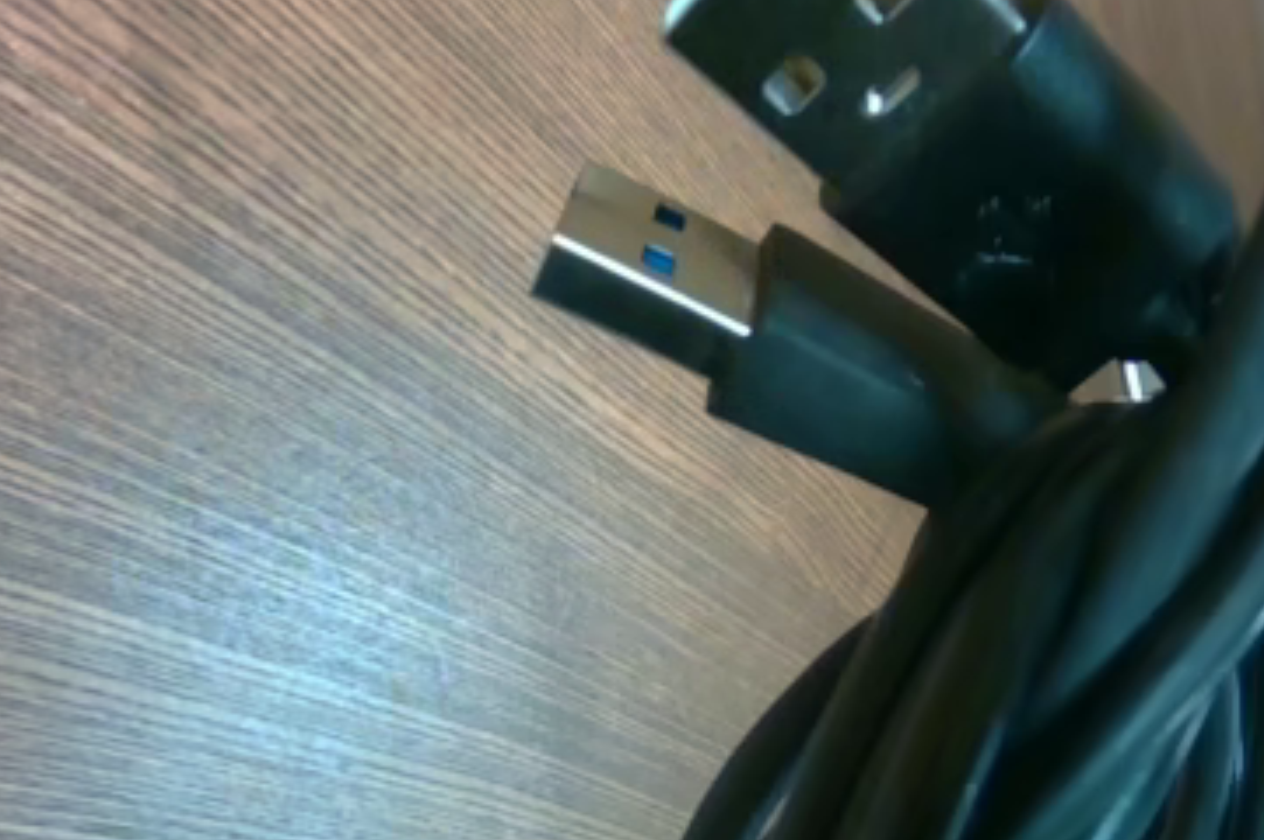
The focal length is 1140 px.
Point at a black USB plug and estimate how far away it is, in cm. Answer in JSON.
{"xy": [856, 379], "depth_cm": 9.1}
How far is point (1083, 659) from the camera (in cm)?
7.4
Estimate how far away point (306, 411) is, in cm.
23.4
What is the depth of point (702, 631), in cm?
36.3
